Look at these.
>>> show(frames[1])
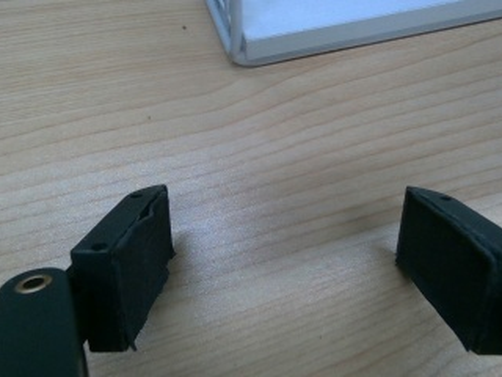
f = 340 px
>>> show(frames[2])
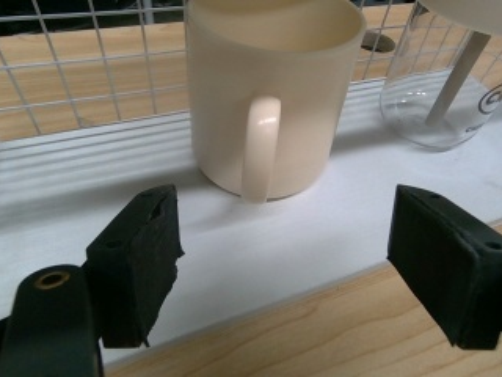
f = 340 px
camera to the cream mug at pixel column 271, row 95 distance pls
14.0 cm
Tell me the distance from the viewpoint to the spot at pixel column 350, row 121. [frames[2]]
25.2 cm
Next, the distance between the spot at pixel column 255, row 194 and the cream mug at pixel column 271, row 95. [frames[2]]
4.3 cm
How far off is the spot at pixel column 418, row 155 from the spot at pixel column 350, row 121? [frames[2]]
5.2 cm
